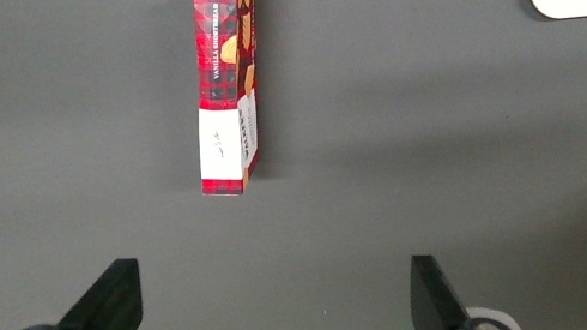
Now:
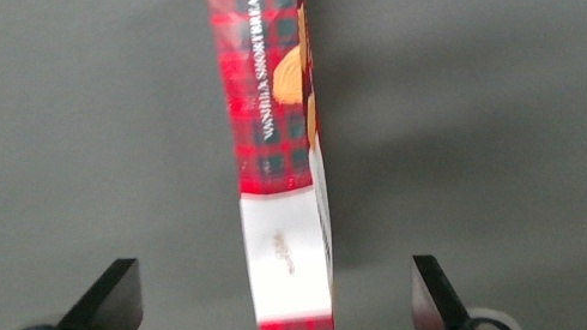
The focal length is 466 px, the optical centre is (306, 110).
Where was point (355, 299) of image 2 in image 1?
[269, 199]
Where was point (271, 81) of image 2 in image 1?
[220, 50]
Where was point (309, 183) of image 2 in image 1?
[235, 105]
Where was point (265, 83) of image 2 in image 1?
[217, 51]
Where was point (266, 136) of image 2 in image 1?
[214, 77]
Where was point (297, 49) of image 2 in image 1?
[235, 36]
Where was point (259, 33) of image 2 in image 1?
[216, 26]
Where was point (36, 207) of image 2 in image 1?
[79, 115]
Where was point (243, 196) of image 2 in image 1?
[200, 108]
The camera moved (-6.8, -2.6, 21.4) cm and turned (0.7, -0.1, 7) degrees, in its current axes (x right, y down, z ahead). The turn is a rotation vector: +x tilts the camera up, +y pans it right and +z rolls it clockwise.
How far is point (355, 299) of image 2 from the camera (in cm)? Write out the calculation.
Same point in image 1: (269, 199)
Lens distortion: small
Without the rotation = (269, 199) rotated by (-0.7, 0.1, -7) degrees = (281, 209)
Shift in y = 209 - 299 = -90 px
Pixels from centre = 209 - 110 = 99 px
Depth = (focal length · move down - pixels from centre · move ahead) / shift = (466 · (-2.6) - 99 · 21.4) / (-90) = (-1211.6 - 2118.6) / (-90) = -3330.2 / (-90) = 37.0 cm
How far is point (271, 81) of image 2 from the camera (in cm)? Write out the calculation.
Same point in image 1: (220, 50)
Lens distortion: small
Without the rotation = (220, 50) rotated by (-0.7, 0.1, -7) degrees = (215, 67)
Shift in x = 215 - 271 = -56 px
Pixels from centre = 215 - 306 = -91 px
Depth = (focal length · move right - pixels from centre · move ahead) / shift = (466 · (-6.8) - (-91) · 21.4) / (-56) = (-3168.8 - (-1947.4)) / (-56) = -1221.4 / (-56) = 21.8 cm
